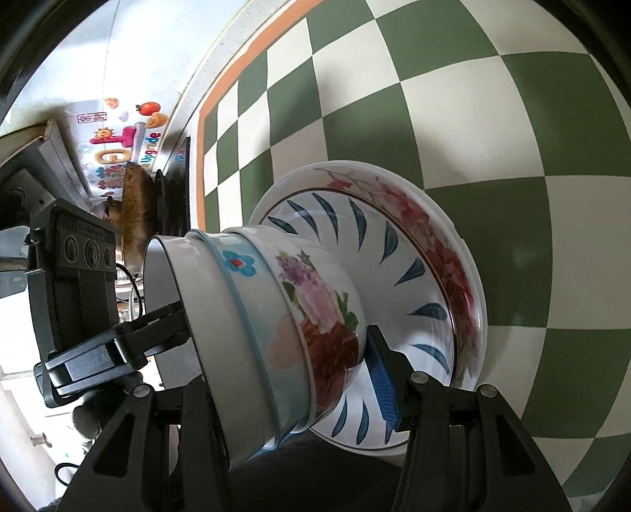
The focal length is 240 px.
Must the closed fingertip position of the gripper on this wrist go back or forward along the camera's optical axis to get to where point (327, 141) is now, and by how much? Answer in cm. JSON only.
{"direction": "forward", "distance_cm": 3.9}

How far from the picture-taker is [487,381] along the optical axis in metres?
0.10

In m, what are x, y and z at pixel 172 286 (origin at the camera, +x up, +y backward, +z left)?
(-0.011, -0.134, 0.089)

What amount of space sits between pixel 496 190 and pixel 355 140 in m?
0.10

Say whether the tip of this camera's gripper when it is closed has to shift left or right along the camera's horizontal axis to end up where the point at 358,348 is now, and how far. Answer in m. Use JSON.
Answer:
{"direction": "right", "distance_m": 0.019}

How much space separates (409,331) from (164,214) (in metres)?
0.55

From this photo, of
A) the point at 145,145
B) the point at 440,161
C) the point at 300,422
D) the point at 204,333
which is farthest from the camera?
the point at 145,145

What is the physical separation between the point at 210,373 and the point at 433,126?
0.514 ft

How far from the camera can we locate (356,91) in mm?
140

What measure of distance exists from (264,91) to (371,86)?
0.497 ft

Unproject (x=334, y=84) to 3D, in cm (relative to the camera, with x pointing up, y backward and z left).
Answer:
(14.8, -15.3, -1.6)

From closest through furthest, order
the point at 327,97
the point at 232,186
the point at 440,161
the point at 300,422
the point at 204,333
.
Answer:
the point at 204,333
the point at 300,422
the point at 440,161
the point at 327,97
the point at 232,186

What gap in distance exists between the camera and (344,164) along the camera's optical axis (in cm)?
12.1

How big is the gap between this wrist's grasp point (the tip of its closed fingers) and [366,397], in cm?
6.9

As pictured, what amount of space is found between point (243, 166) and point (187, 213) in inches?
10.98

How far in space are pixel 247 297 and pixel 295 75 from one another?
0.23 metres

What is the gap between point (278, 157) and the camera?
0.21 meters

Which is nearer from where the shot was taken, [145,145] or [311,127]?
[311,127]

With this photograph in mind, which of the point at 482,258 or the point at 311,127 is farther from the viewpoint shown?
the point at 311,127

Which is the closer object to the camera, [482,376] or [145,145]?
[482,376]

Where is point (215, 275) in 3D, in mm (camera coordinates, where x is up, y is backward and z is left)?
(-2, -73, 31)

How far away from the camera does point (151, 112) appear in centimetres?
39.0

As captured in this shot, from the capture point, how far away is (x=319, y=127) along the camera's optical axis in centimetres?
17.2

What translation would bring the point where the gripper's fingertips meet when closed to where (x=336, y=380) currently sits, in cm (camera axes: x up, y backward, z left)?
(-0.9, 3.7, -0.8)

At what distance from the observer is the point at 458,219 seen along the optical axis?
4.37 inches

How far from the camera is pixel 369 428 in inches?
5.80

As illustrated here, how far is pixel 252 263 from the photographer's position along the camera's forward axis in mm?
81
